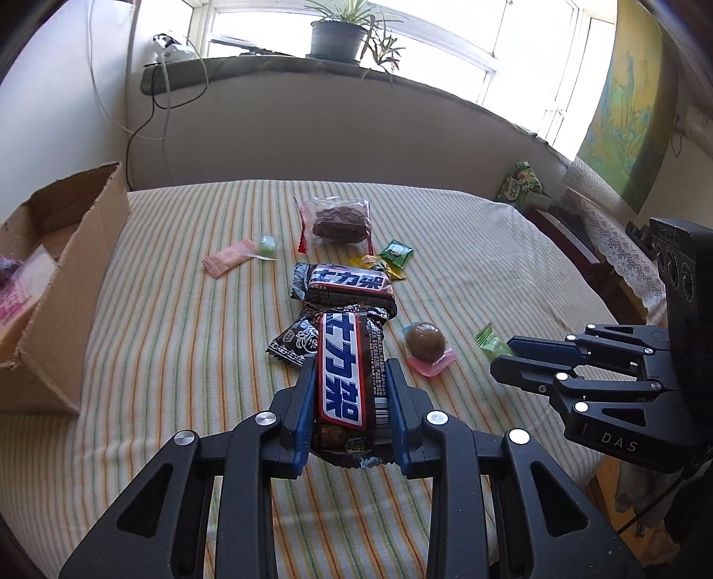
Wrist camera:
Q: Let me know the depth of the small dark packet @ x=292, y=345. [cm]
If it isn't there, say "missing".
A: 15.6 cm
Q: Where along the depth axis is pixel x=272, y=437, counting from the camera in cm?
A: 7.2 cm
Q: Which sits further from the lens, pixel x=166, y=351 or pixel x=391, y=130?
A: pixel x=391, y=130
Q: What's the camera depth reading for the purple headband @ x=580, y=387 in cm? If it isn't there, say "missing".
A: missing
